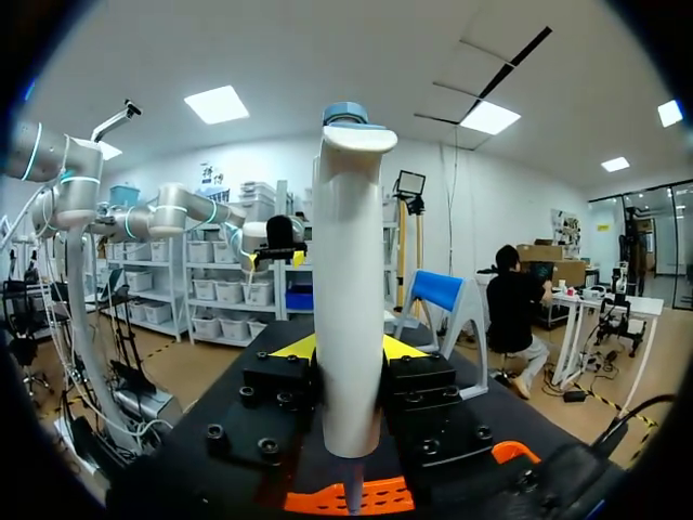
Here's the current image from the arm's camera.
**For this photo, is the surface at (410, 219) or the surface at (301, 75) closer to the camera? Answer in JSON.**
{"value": "surface at (301, 75)"}

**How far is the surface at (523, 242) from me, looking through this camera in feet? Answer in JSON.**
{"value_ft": 9.5}

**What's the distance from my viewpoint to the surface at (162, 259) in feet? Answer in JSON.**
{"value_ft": 6.7}

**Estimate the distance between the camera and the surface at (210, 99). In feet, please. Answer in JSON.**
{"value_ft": 5.2}

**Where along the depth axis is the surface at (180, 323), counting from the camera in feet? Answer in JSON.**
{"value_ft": 7.1}

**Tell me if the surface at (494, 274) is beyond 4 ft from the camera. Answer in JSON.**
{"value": true}

